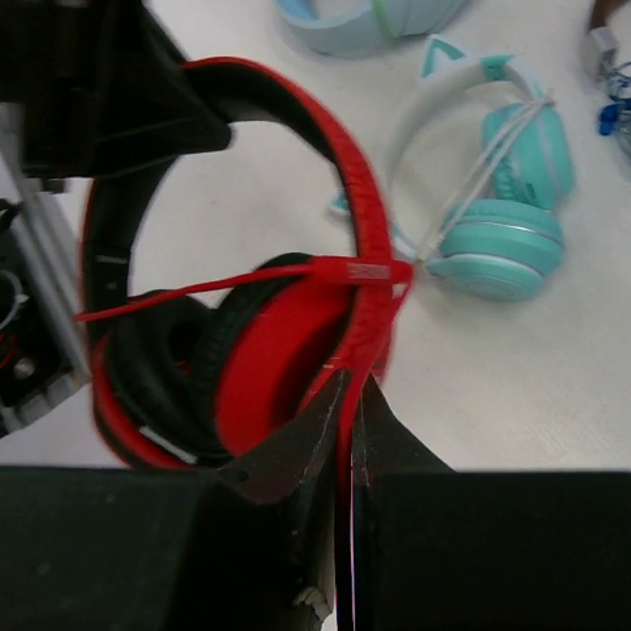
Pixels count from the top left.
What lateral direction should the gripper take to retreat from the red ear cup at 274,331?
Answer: right
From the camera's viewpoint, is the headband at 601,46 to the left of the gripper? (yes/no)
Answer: No
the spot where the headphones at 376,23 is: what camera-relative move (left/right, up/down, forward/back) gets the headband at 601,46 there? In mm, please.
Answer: left: 172, then up: 49, then forward: 54
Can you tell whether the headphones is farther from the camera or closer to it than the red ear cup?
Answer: farther
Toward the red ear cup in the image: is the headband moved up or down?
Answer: down
